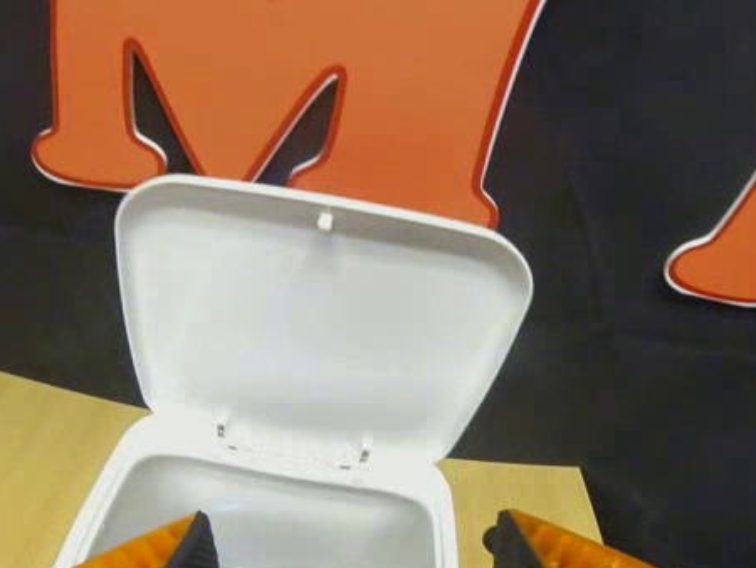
(1) Would the lid seen at (320, 310) go between two walls 30 cm apart?
Options: No | Yes
Solution: Yes
